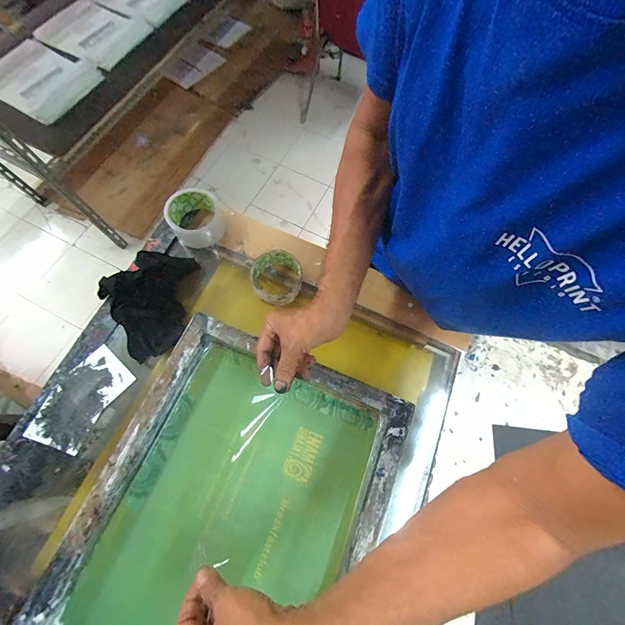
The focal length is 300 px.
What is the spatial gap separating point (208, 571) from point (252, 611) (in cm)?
8.0

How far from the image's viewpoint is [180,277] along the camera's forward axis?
0.515 metres

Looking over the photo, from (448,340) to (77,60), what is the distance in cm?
145.2

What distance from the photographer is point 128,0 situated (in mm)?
1133

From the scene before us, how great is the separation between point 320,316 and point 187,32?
60.67 inches

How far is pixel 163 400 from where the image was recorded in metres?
0.419

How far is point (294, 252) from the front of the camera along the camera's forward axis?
54.7 cm

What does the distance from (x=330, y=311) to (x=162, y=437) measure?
0.306m

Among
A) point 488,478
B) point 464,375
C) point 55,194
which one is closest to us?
point 488,478

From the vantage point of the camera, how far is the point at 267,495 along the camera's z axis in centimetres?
41.6

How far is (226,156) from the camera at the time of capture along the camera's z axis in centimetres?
162.7

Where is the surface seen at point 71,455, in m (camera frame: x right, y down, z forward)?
(-0.333, 0.198, 0.421)

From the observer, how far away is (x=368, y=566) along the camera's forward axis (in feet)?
0.851

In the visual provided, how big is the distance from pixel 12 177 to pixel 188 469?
1.623 metres

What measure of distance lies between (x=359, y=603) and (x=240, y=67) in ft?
7.759

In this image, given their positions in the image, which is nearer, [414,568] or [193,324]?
[414,568]

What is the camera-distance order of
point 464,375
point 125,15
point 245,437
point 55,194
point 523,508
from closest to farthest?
1. point 523,508
2. point 245,437
3. point 464,375
4. point 125,15
5. point 55,194

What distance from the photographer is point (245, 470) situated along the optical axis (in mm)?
426

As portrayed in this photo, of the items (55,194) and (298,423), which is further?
(55,194)

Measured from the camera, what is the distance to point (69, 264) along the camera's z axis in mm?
1342

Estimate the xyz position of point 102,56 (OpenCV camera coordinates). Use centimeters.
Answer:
(-72.5, -88.6, 105.2)

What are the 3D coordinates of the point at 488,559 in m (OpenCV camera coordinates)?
(0.133, 0.186, 0.230)
